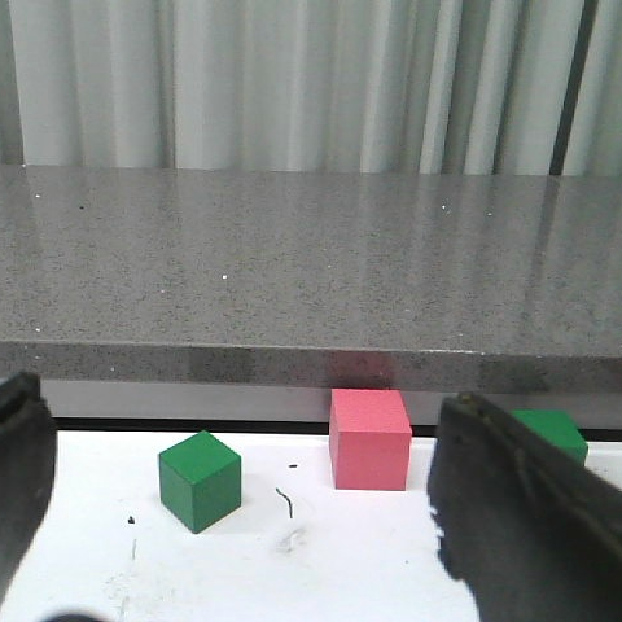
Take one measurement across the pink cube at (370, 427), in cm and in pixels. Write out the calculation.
Real size: about 8.2 cm
Opposite edges: (370, 390), (370, 489)
Size in pixels = 489 - 390 = 99 px
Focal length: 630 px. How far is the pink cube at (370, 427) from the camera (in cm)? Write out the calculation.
Depth = focal length * real size / size in pixels = 630 * 8.2 / 99 = 52.2 cm
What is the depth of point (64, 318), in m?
0.61
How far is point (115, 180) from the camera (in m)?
1.07
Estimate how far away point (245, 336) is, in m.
0.58
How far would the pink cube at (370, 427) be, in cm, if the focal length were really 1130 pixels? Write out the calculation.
Depth = focal length * real size / size in pixels = 1130 * 8.2 / 99 = 93.6 cm
